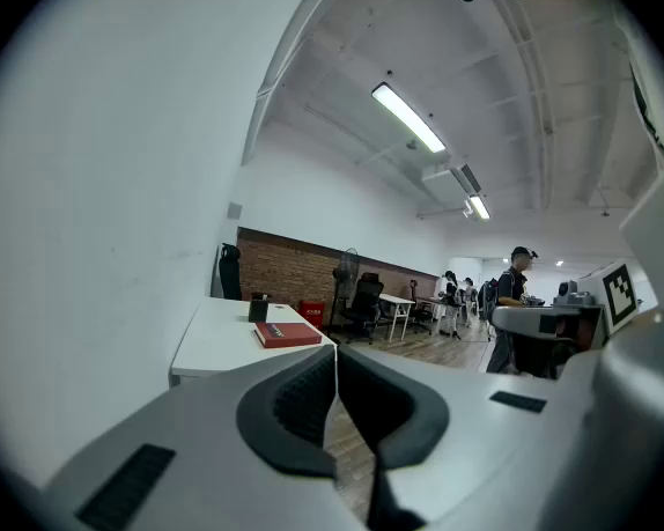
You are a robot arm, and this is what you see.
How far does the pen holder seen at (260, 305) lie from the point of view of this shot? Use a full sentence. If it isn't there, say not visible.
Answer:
In this image, the depth of the pen holder seen at (260, 305) is roughly 0.78 metres.
